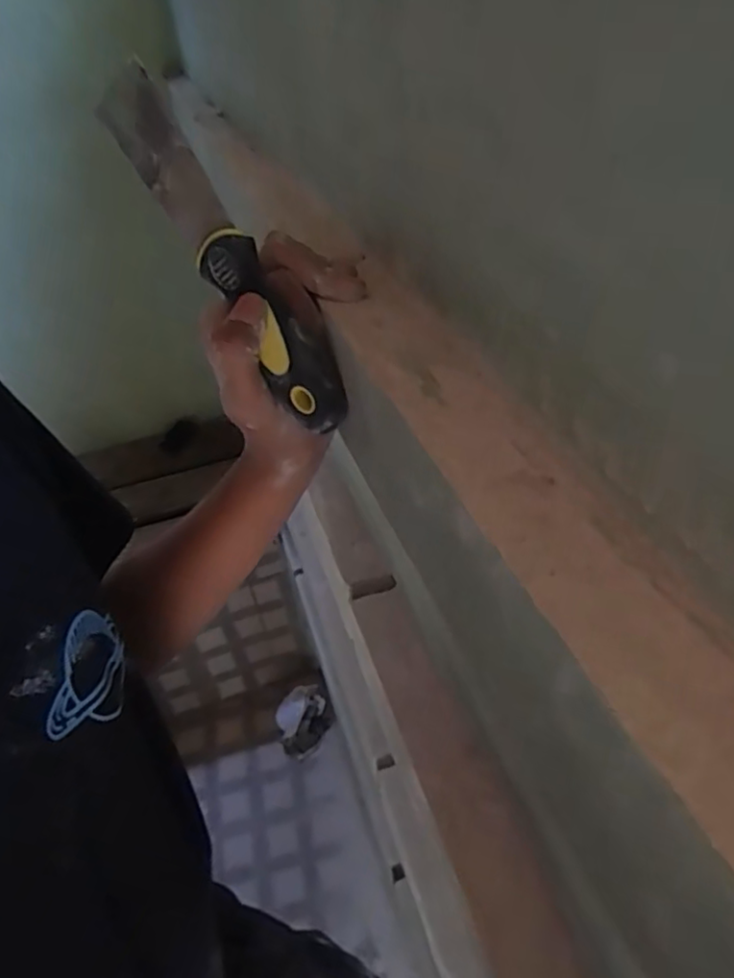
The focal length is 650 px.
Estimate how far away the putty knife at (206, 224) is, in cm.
32.3
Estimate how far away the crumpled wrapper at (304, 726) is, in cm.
166.2
